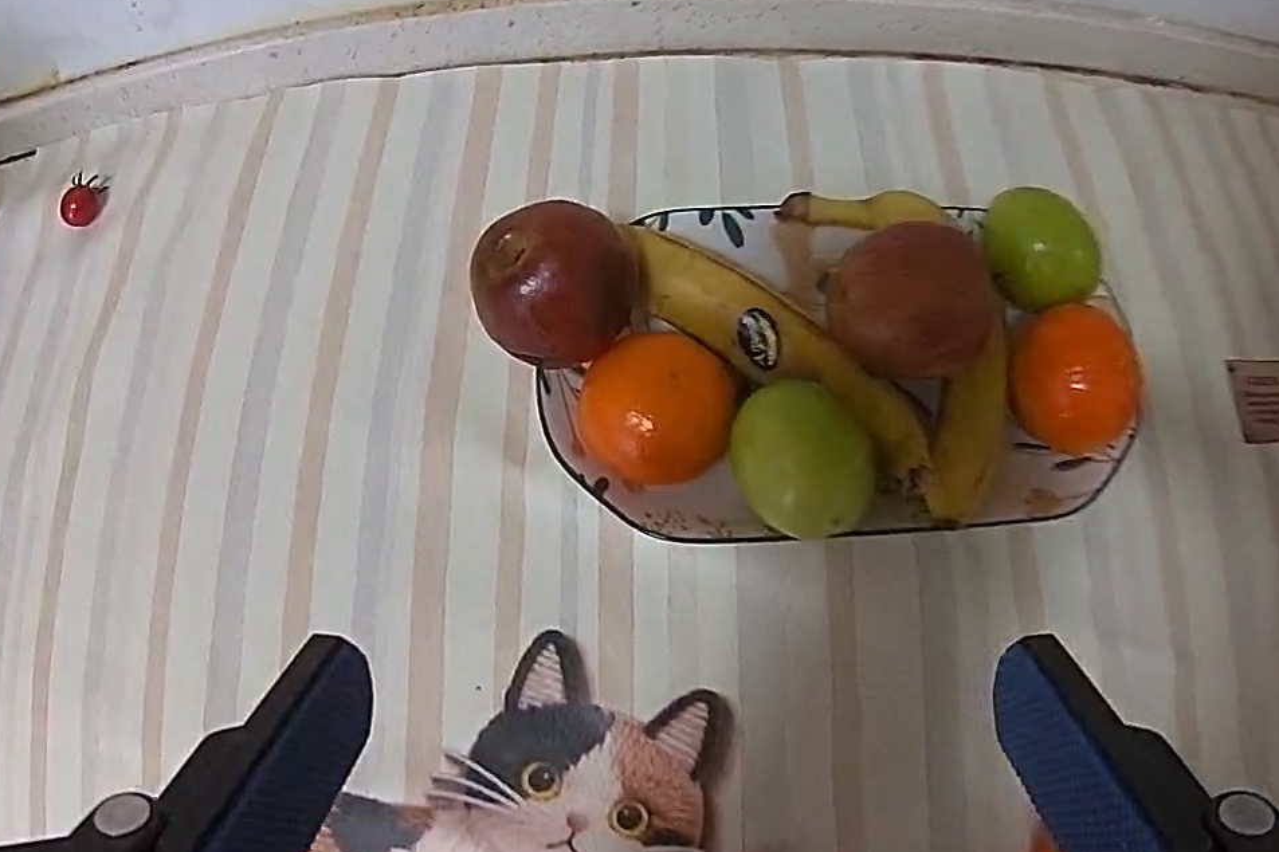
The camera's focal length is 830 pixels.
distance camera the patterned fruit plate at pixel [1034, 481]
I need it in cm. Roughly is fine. 34 cm
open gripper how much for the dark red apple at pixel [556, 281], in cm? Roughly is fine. 6 cm
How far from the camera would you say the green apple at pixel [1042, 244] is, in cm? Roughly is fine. 33 cm
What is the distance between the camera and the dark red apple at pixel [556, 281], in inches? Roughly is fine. 12 in
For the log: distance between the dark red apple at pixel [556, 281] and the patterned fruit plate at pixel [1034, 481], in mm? 222 mm
